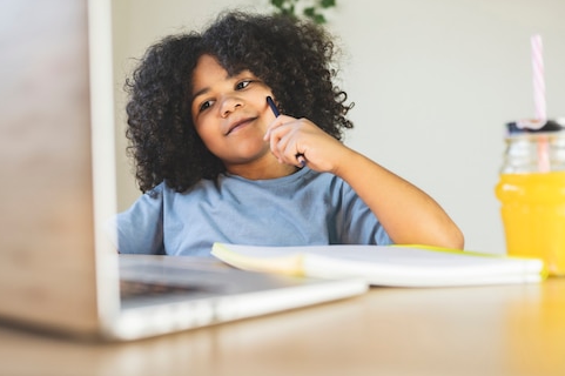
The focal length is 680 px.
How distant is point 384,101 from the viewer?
280cm

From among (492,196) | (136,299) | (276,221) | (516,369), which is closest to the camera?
(516,369)

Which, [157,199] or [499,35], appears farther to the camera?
[499,35]

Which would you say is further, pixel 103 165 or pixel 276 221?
pixel 276 221

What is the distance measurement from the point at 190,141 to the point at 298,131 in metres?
0.55

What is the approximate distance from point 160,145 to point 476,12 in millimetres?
1694

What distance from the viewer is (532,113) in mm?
2827

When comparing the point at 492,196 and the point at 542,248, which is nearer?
the point at 542,248

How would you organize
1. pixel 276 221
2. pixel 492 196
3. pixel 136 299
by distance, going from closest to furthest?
pixel 136 299
pixel 276 221
pixel 492 196

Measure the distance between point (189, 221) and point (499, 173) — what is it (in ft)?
2.64

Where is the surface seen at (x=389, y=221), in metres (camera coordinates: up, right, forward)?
(-0.05, 0.16, 1.05)

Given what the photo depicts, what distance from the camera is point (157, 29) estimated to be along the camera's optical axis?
287 cm

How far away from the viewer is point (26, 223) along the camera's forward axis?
0.90ft

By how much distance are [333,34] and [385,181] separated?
1728mm

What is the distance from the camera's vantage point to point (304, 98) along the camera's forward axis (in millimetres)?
1654

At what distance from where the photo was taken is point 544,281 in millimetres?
572

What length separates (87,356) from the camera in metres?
0.25

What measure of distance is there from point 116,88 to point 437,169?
1347 mm

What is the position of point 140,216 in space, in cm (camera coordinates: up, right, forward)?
(-6, -30, 141)

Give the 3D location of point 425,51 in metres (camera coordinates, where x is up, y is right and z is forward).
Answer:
(0.56, 0.58, 2.77)

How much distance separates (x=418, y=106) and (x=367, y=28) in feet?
1.25

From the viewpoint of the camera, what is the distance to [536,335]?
307mm

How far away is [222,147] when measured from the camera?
1499 mm
